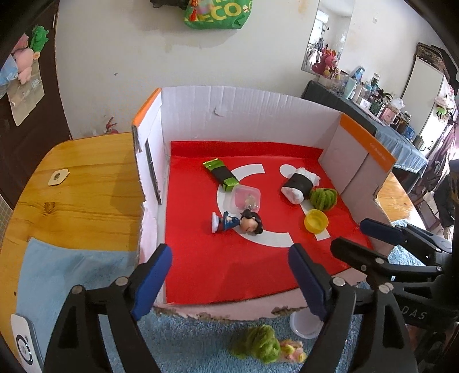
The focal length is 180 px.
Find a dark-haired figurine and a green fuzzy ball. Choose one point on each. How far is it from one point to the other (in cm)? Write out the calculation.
Dark-haired figurine: pixel (249, 222), depth ≈ 17.4 cm
Green fuzzy ball: pixel (324, 198), depth ≈ 20.4 cm
Difference in the image plane ≈ 10.4 cm
Depth difference = 20.4 - 17.4 = 3.0 cm
Total distance = sqrt(difference in the image plane^2 + depth difference^2) = sqrt(10.4^2 + 3.0^2) = 10.8 cm
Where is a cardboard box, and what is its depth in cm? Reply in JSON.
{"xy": [357, 165], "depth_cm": 21.0}
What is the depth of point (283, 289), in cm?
14.5
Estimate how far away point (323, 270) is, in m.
0.08
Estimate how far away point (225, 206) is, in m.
0.20
